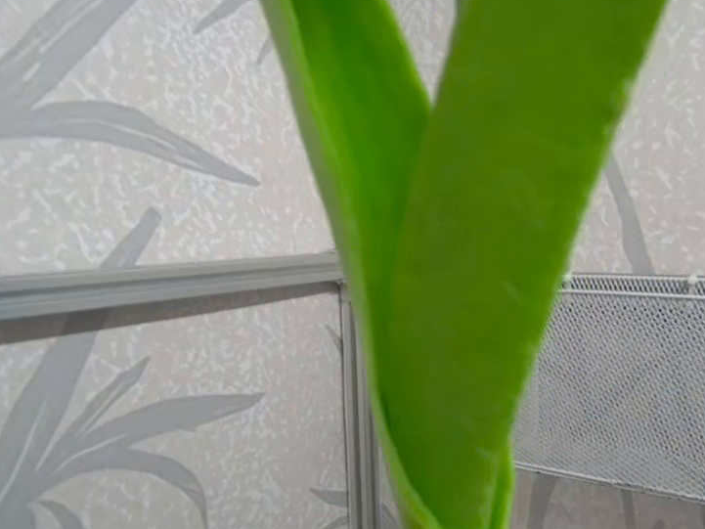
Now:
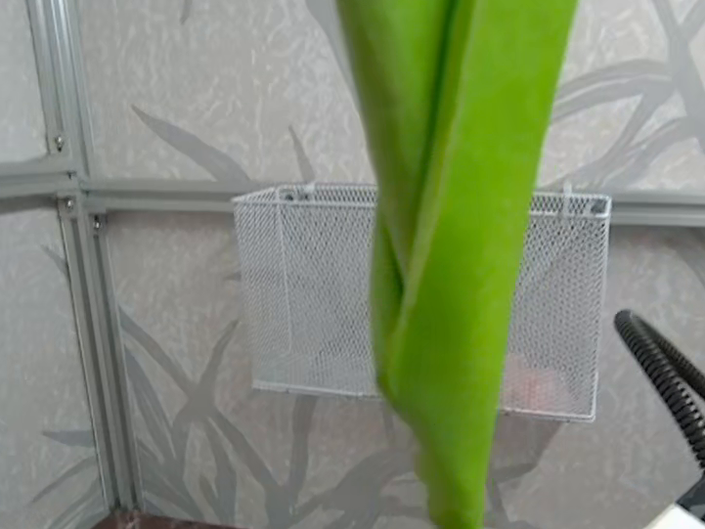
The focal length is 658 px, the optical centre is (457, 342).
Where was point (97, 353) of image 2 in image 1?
[357, 421]
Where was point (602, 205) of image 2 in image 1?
out of view
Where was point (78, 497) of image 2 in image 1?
out of view
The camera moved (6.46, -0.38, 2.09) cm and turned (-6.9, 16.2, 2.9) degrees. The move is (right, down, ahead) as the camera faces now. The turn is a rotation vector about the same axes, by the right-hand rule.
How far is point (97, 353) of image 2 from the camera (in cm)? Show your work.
Same point in image 1: (357, 421)
Lens distortion: small
Corrected for the turn = (357, 421) rotated by (6.9, -16.2, -2.9) degrees = (157, 355)
Disparity in x = 157 - 97 = 60 px
Pixels from centre = 157 - 457 = -300 px
Depth = (focal length × move right - pixels from centre × move ahead) / disparity = (658 × 6.46 - (-300) × 2.09) / 60 = (4250.68 - (-627)) / 60 = 4877.68 / 60 = 81.3 cm
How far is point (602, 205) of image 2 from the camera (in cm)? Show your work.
Same point in image 1: out of view, so can't triangulate
Depth ≈ 60.7 cm
